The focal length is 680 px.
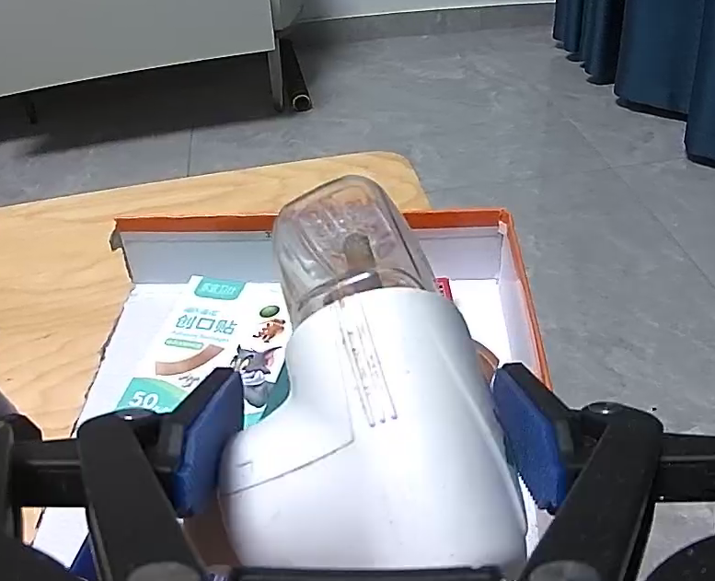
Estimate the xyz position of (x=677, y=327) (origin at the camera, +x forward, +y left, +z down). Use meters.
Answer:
(0.896, -0.451, 0.060)

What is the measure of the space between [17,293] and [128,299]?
88mm

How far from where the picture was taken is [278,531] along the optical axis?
10.5 cm

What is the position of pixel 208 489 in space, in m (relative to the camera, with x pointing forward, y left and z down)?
(0.106, 0.024, 0.032)

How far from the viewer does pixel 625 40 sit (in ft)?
4.400

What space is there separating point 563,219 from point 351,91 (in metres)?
0.644

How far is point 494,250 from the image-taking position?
0.381m

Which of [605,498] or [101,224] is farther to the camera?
[101,224]

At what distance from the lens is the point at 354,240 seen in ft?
0.437

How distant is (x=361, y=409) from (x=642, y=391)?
0.804 m

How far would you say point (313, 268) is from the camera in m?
0.132

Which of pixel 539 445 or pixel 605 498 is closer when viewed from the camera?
pixel 605 498

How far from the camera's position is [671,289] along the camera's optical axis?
0.954m

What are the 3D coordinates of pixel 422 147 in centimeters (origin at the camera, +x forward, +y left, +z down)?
(132.3, -12.8, -27.8)

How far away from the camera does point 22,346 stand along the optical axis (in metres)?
0.383

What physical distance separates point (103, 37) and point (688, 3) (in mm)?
1166

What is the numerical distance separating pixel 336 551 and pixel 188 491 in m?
0.025

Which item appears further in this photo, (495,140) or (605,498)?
(495,140)

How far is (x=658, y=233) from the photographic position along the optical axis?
1.061 meters

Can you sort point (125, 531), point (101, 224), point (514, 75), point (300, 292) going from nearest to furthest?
point (125, 531), point (300, 292), point (101, 224), point (514, 75)

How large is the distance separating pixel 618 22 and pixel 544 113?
30.6cm

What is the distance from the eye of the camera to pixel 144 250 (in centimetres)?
40.1

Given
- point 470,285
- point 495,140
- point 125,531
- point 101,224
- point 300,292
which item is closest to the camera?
point 125,531
